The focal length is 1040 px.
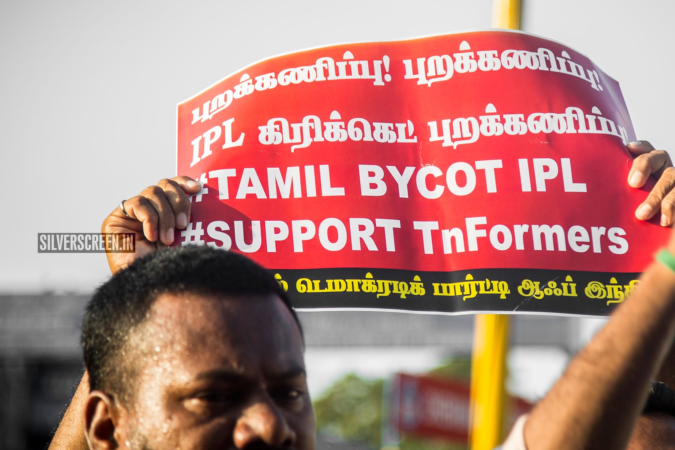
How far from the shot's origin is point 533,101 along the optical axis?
122 inches

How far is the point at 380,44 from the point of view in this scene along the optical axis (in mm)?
3279

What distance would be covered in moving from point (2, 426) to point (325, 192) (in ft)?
143

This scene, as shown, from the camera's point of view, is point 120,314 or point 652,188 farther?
point 652,188

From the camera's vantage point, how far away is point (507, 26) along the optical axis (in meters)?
4.18

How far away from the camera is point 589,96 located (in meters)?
3.12

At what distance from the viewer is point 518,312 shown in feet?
9.05

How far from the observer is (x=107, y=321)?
207 cm

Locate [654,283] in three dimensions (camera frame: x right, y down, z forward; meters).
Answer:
(0.49, 0.09, 1.57)

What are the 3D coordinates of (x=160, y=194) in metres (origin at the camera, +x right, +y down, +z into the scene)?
(-0.48, -0.08, 2.90)

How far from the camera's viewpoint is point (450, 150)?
305cm

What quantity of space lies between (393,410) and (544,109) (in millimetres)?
17936

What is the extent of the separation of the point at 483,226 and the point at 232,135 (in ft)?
2.63

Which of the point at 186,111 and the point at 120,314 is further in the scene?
the point at 186,111

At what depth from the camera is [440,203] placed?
298 centimetres

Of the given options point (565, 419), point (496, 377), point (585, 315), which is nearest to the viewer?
point (565, 419)

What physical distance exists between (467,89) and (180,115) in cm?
89

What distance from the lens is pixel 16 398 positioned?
42.2 meters

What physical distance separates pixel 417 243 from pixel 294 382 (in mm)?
1088

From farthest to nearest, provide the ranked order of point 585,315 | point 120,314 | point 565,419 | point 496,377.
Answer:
point 496,377
point 585,315
point 120,314
point 565,419

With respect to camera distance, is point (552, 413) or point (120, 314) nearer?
point (552, 413)

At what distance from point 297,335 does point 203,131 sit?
49.7 inches

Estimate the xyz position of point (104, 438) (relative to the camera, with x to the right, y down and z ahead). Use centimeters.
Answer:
(-43, 40, 197)
